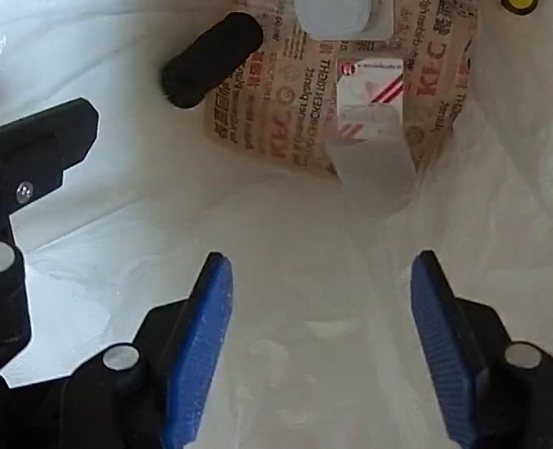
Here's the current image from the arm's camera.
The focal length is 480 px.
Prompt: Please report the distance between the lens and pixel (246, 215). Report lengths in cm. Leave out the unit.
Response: 29.7

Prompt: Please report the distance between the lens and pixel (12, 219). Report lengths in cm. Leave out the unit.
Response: 18.9

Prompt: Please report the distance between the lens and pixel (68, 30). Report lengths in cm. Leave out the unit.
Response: 19.8

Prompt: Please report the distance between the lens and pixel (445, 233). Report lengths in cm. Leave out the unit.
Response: 21.1

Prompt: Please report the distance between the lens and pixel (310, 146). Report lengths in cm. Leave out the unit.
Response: 35.0

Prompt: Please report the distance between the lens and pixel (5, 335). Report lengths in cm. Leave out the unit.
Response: 6.0

